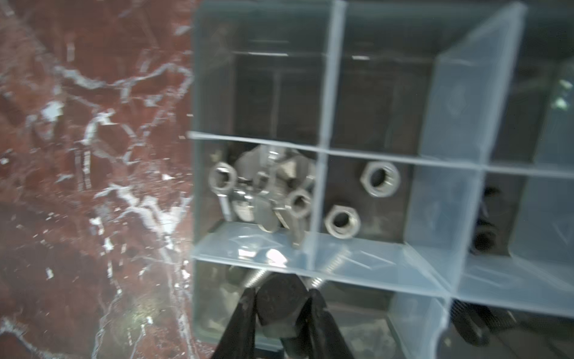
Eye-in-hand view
Estimate the camera's range to the silver hexagonal nuts seen at 380,179. Tell me briefly. Around 6.0 inches.
is the spot at 467,310 closer than 12 inches to the camera
Write 1 for yes and 0 for no. 1
Say which is nearer to the lens: the black hex-headed screw seen at 279,312 or the spot at 311,249. Tell me briefly. The black hex-headed screw seen at 279,312.
